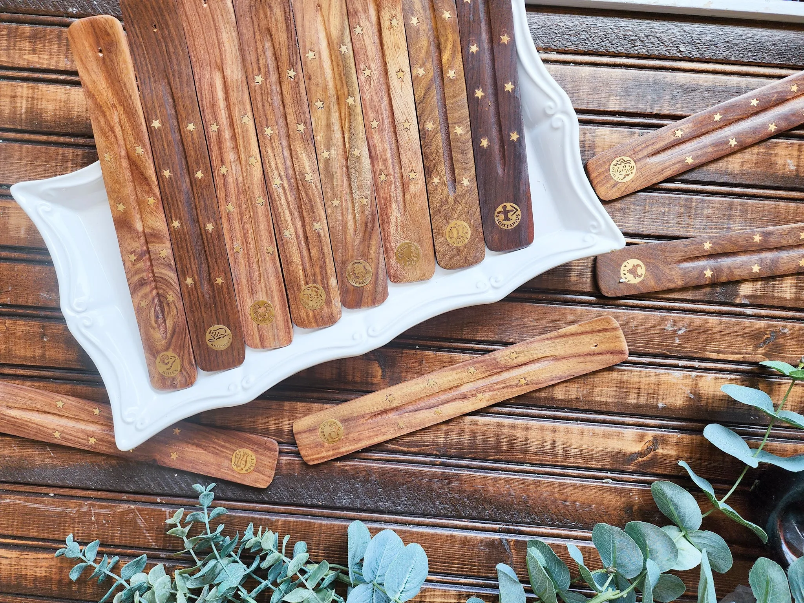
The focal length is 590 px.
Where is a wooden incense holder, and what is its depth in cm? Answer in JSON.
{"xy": [135, 198], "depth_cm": 40.3}
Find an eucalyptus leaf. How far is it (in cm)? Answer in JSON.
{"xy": [357, 547], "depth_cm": 40.1}
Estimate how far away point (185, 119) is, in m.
0.394
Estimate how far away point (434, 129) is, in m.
0.405
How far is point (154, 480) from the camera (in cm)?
45.0
